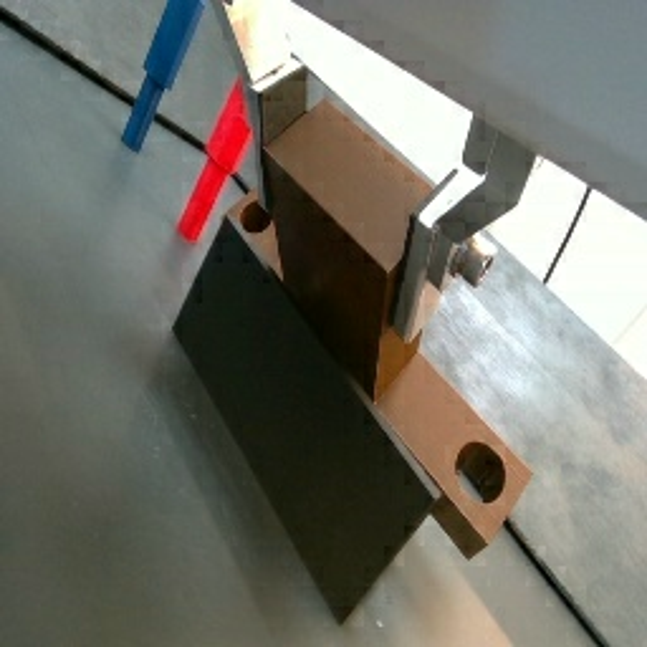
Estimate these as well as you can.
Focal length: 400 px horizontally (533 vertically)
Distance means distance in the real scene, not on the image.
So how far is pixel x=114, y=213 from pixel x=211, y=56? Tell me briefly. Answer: The estimated distance from pixel x=211, y=56 to pixel x=114, y=213 is 32.9 cm.
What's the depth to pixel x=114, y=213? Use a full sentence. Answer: Seen from the camera, pixel x=114, y=213 lies at a depth of 22.1 cm.
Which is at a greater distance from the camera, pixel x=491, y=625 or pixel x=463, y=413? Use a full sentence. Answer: Of the two, pixel x=491, y=625 and pixel x=463, y=413, the farther is pixel x=491, y=625.
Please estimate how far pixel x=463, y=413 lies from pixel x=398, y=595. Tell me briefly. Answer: Going straight from pixel x=463, y=413 to pixel x=398, y=595 covers 6.5 cm.
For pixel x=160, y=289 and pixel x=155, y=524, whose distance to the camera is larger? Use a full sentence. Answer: Seen from the camera, of pixel x=160, y=289 and pixel x=155, y=524 the further one is pixel x=160, y=289.
